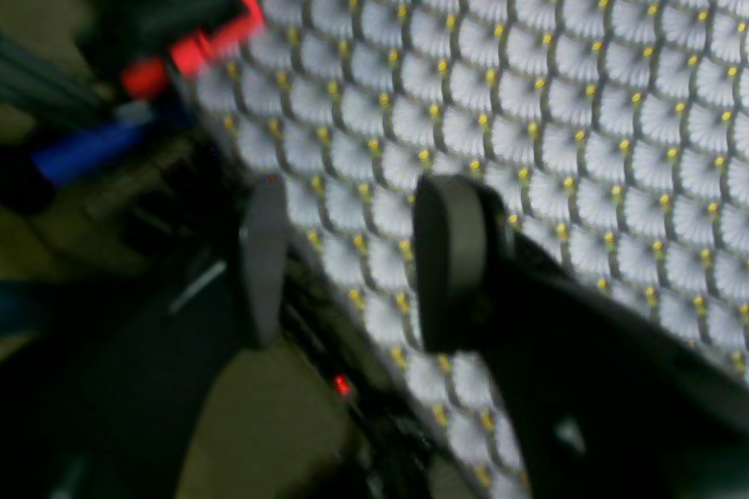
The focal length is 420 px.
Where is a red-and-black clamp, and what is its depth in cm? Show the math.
Pixel: (175, 33)
Edges: (157, 3), (194, 75)
Size in the image = √((194 - 157)² + (75 - 3)²) = 81 px
Actual size ≈ 4.3 cm
Distance = focal length × actual size / size in the image = 420 × 4.3 / 81 = 22.3 cm
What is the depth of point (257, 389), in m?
0.988
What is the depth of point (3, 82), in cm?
45.4
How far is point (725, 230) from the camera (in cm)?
24.6
